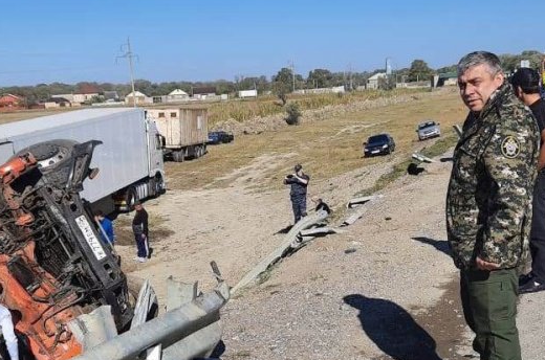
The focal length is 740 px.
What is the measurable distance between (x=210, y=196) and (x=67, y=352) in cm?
2254

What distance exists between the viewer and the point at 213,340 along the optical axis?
488 cm

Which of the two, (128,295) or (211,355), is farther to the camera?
(128,295)

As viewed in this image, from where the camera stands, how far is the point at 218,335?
496cm

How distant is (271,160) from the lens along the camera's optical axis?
40.0 metres

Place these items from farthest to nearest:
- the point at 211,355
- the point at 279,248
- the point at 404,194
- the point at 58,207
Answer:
the point at 404,194, the point at 279,248, the point at 58,207, the point at 211,355

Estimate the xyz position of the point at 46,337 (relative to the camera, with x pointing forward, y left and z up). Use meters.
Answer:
(7.10, 2.22, -1.55)

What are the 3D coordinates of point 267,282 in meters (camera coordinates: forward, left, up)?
(8.81, 0.06, -1.23)

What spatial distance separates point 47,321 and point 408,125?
4700 cm

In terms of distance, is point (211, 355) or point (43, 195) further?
point (43, 195)

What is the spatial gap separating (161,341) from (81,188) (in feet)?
17.2

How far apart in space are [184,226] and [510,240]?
773 inches

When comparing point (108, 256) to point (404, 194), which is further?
point (404, 194)

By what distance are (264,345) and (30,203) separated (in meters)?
3.94

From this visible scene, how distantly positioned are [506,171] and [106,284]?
5.52 metres

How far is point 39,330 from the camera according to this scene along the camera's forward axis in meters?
7.13

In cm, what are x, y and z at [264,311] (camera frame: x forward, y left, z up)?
(683, 7, -123)

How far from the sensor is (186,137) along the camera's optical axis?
133 feet

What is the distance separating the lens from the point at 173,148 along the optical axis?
40.4 metres

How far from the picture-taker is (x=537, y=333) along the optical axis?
214 inches

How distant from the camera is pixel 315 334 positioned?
19.1 feet

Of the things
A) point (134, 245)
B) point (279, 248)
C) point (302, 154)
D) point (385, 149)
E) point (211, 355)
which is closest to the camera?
point (211, 355)

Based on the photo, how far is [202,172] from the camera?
37.2 m
